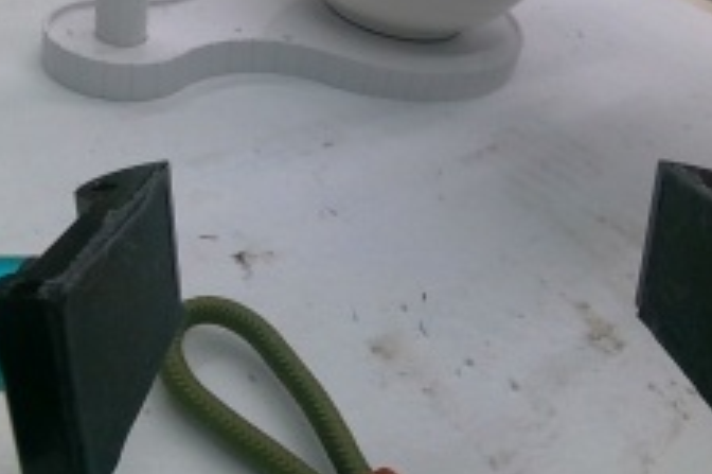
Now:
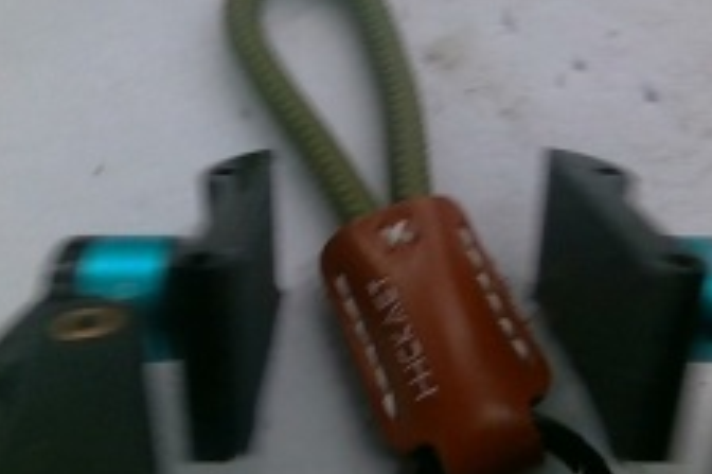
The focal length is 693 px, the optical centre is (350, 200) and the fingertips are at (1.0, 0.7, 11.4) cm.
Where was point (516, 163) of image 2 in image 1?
[435, 426]
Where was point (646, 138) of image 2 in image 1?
[514, 413]
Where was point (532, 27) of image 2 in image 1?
[438, 334]
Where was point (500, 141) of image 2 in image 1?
[424, 410]
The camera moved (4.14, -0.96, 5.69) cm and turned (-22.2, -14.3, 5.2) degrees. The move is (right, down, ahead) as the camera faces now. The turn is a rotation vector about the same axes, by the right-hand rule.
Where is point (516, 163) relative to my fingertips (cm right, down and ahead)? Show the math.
Same point in image 1: (435, 426)
Lens distortion: small
With the camera's turn undone = (435, 426) rotated by (22.2, 14.3, -5.2) degrees = (622, 137)
Parallax in x = 622 − 516 = 106 px
Pixels from centre = 622 − 350 = 272 px
Depth = (focal length × move right − pixels from centre × move ahead) / parallax = (693 × 4.14 − 272 × 5.69) / 106 = (2869.02 − 1547.68) / 106 = 1321.34 / 106 = 12.5 cm
Right of the camera = (x − centre x) × depth / focal length = (516 − 350) × 12.5 / 693 = 3.0 cm
Down from the camera = (y − centre y) × depth / focal length = (163 − 200) × 12.5 / 693 = -0.7 cm
Offset = (right, down, depth) − fingertips = (3.0, -0.7, 12.5) − (1.0, 0.7, 11.4) = (2.0, -1.4, 1.1) cm
Is that point where the fingertips would close? no
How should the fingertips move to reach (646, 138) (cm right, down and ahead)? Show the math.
Same point in image 1: (514, 413)
Lens distortion: small
With the camera's turn undone = (514, 413) rotated by (22.2, 14.3, -5.2) degrees = (711, 119)
Parallax in x = 711 − 646 = 65 px
Pixels from centre = 711 − 350 = 361 px
Depth = (focal length × move right − pixels from centre × move ahead) / parallax = (693 × 4.14 − 361 × 5.69) / 65 = (2869.02 − 2054.09) / 65 = 814.93 / 65 = 12.5 cm
Right of the camera = (x − centre x) × depth / focal length = (646 − 350) × 12.5 / 693 = 5.3 cm
Down from the camera = (y − centre y) × depth / focal length = (138 − 200) × 12.5 / 693 = -1.1 cm
Offset = (right, down, depth) − fingertips = (5.3, -1.1, 12.5) − (1.0, 0.7, 11.4) = (4.3, -1.8, 1.1) cm
Is that point where the fingertips would close? no
